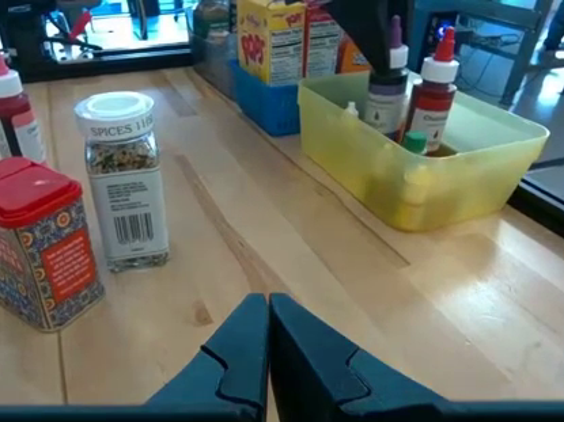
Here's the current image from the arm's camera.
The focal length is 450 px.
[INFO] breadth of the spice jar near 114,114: 4.1 centimeters
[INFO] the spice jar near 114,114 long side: 11.1 centimeters
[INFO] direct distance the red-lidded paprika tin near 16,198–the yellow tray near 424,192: 25.8 centimeters
